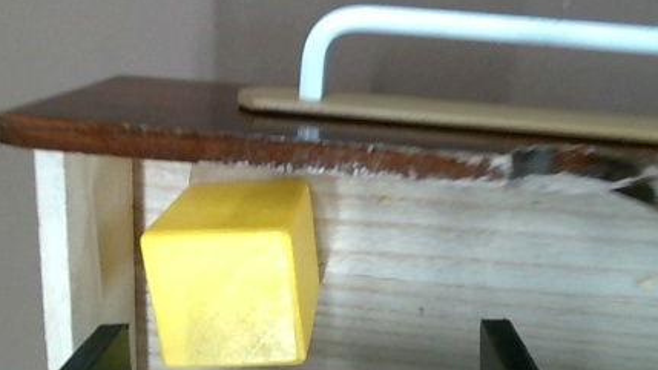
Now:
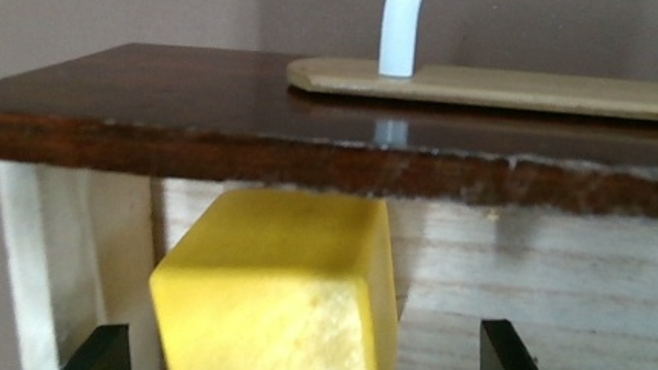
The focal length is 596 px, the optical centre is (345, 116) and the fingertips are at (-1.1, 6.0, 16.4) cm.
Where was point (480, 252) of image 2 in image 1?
[378, 228]
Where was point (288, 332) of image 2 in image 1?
[238, 273]
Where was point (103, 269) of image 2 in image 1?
[100, 240]
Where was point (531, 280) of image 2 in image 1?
[416, 248]
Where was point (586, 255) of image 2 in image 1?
[453, 229]
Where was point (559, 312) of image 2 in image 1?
[435, 271]
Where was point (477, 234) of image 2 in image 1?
[376, 214]
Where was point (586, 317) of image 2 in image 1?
[455, 273]
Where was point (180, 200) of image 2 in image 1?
[155, 193]
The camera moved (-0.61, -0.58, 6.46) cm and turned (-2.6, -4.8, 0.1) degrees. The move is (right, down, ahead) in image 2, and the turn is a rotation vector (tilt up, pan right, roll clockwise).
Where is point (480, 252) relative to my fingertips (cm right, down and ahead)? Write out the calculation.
In image 1: (378, 228)
Lens distortion: small
With the camera's turn undone = (378, 228) rotated by (2.6, 4.8, -0.1) degrees = (428, 201)
Shift in x = 428 - 480 = -52 px
Pixels from centre = 428 - 345 = 83 px
Depth = (focal length * move right - pixels from centre * move ahead) / shift = (596 * (-0.61) - 83 * 6.46) / (-52) = (-363.56 - 536.18) / (-52) = -899.74 / (-52) = 17.3 cm
Right of the camera = (x - centre x) * depth / focal length = (480 - 345) * 17.3 / 596 = 3.9 cm
Down from the camera = (y - centre y) * depth / focal length = (252 - 116) * 17.3 / 596 = 3.9 cm
From the fingertips = (right, down, depth) - fingertips = (3.9, 3.9, 17.3) - (-1.1, 6.0, 16.4) = (5.0, -2.1, 0.9) cm
Between the fingers? no
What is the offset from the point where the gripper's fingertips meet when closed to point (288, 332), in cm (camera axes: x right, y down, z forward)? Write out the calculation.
In image 1: (238, 273)
Lens distortion: small
With the camera's turn undone = (238, 273) rotated by (2.6, 4.8, -0.1) degrees = (290, 243)
Shift in y = 243 - 332 = -89 px
Pixels from centre = 243 - 116 = 127 px
Depth = (focal length * move down - pixels from centre * move ahead) / shift = (596 * (-0.58) - 127 * 6.46) / (-89) = (-345.68 - 820.42) / (-89) = -1166.1 / (-89) = 13.1 cm
Right of the camera = (x - centre x) * depth / focal length = (288 - 345) * 13.1 / 596 = -1.3 cm
Down from the camera = (y - centre y) * depth / focal length = (332 - 116) * 13.1 / 596 = 4.7 cm
From the fingertips = (right, down, depth) - fingertips = (-1.3, 4.7, 13.1) - (-1.1, 6.0, 16.4) = (-0.2, -1.3, -3.3) cm
Between the fingers? maybe
